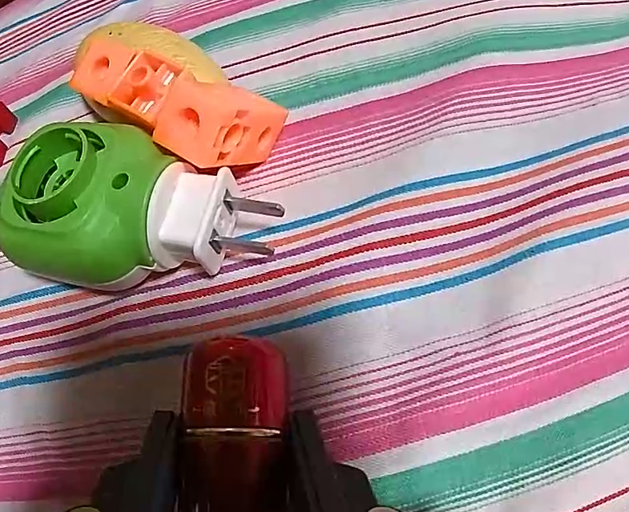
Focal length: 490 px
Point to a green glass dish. I can't tell, because I don't see any green glass dish.
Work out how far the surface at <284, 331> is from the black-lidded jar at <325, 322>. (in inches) I can't answer that: there isn't a black-lidded jar in the photo.
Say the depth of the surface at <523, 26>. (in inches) I'd say 6.7 inches.
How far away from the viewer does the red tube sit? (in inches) Close to 3.9 inches.
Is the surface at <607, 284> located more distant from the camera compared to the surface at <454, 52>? no
